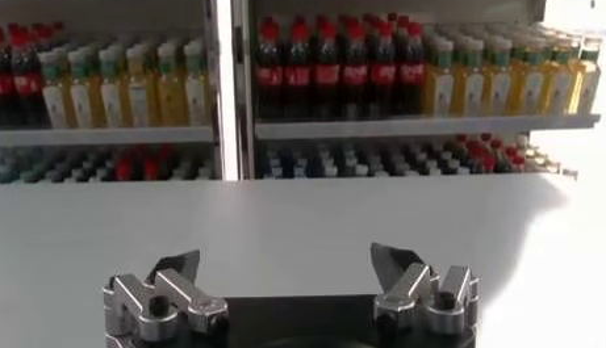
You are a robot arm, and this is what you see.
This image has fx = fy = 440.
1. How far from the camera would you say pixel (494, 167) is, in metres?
1.21
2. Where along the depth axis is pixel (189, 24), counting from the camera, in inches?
53
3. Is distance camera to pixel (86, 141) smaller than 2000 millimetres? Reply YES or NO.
YES.
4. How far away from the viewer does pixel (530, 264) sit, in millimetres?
418
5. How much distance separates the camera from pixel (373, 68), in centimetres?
109
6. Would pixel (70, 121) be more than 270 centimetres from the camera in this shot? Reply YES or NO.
NO.
